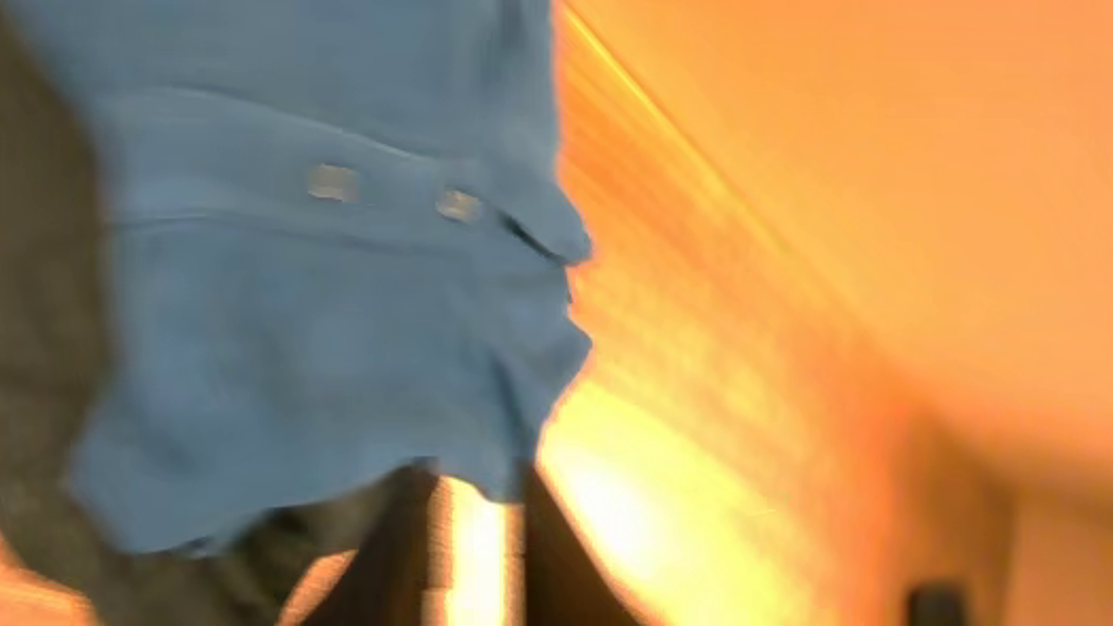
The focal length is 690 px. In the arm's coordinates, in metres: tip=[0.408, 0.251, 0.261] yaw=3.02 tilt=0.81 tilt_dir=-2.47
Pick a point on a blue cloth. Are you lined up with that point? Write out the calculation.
Blue cloth: pixel (292, 51)
Spot straight below the gripper: (122, 356)
Offset right in the image ≈ 0.028 m
Offset up in the image ≈ 0.114 m
Image right, in the arm's axes = (cos(yaw), sin(yaw)) = (cos(3.02), sin(3.02)) = (-0.993, 0.121)
Image up, in the arm's axes = (-sin(yaw), cos(yaw)) = (-0.121, -0.993)
Move = offset right × image right + offset up × image up = 0.028 × (-0.993, 0.121) + 0.114 × (-0.121, -0.993) = (-0.042, -0.110) m
Goal = tip + move = (0.408, 0.251) + (-0.042, -0.110) = (0.366, 0.141) m
Distance to move = √((-0.042)² + (-0.110)²) = 0.118 m
Lined up (within 0.02 m)? 0.118 ≥ 0.02, so no
